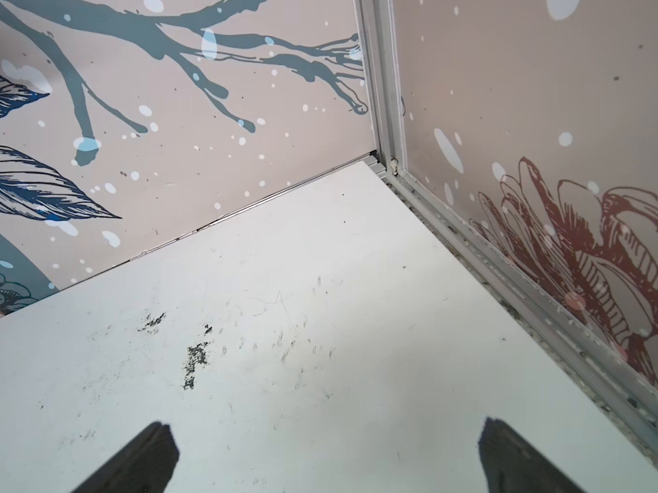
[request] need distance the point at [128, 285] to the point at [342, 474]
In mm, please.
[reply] about 369 mm
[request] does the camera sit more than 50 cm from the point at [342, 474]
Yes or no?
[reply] no
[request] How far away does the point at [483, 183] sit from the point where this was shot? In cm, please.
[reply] about 35.3 cm
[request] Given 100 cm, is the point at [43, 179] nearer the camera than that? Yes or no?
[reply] yes
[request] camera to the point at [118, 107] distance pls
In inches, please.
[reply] about 16.1 in
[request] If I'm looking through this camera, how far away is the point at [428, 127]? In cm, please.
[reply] about 42.2 cm
